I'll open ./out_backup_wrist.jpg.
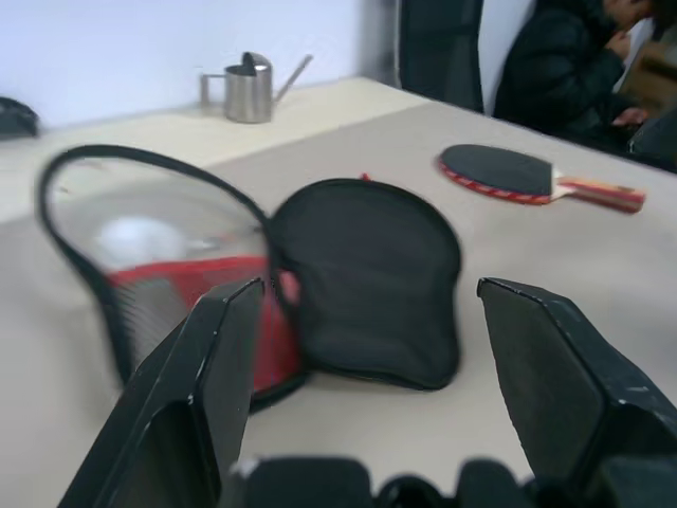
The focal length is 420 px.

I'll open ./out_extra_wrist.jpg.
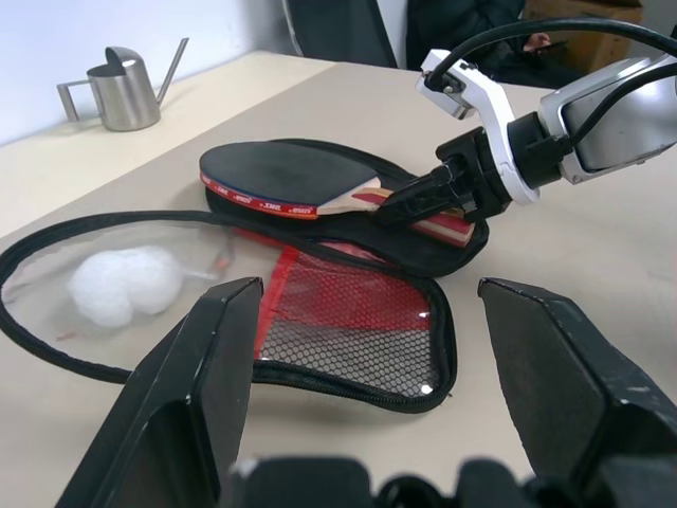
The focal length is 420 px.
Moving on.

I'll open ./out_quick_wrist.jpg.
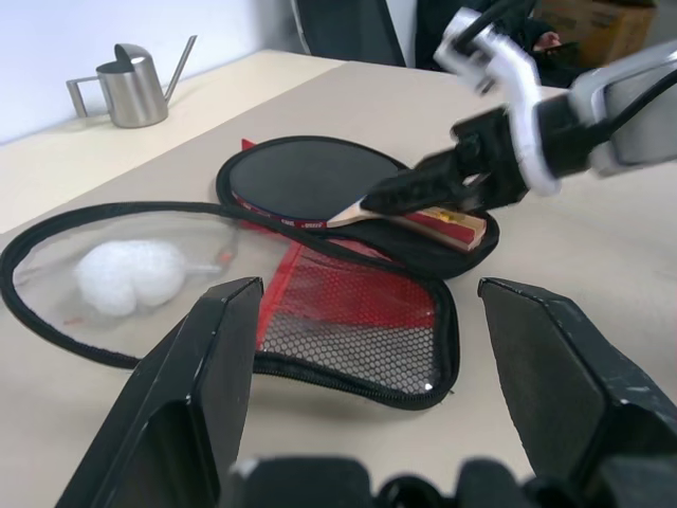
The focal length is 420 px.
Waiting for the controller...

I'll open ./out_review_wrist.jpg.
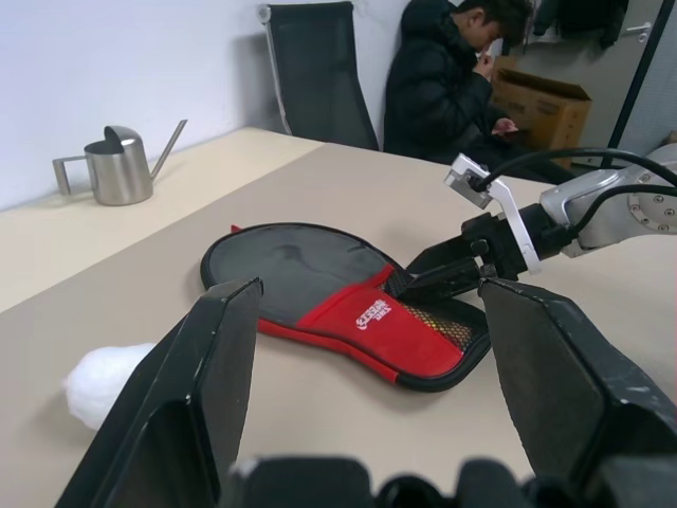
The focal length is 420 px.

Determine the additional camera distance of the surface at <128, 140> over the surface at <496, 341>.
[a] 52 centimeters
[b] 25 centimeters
a
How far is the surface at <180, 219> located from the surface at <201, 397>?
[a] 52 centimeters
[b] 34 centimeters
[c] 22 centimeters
a
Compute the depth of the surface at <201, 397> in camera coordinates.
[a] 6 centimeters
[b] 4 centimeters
a
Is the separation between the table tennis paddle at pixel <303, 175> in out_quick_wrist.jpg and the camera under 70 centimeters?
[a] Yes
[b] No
a
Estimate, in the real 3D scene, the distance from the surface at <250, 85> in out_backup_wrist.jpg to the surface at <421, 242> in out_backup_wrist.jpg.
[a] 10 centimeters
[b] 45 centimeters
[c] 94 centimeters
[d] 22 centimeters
b
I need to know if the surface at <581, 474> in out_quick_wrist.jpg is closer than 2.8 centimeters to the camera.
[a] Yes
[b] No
b
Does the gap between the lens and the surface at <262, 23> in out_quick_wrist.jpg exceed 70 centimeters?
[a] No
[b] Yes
b
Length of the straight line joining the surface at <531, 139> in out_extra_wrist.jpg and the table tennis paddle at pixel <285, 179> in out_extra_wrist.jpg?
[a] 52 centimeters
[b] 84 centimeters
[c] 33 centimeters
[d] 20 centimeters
d
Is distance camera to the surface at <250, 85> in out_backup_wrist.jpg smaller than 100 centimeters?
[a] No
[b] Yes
b
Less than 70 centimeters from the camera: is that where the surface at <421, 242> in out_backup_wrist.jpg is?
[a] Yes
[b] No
a
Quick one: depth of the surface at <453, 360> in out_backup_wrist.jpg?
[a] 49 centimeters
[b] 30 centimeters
b
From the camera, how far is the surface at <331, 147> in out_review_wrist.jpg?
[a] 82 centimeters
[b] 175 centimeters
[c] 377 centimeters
a
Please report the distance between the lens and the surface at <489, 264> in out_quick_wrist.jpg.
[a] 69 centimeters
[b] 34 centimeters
b
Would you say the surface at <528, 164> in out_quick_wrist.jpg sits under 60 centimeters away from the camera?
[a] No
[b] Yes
b
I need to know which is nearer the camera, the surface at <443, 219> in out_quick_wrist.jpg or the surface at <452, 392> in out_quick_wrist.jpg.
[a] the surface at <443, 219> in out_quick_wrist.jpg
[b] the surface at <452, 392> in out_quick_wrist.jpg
b
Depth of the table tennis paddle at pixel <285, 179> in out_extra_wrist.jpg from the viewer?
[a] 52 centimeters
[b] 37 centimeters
b
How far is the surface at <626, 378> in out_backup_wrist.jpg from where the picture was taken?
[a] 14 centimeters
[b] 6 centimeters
b
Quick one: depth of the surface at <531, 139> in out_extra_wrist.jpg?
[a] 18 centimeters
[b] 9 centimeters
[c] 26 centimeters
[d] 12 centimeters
c
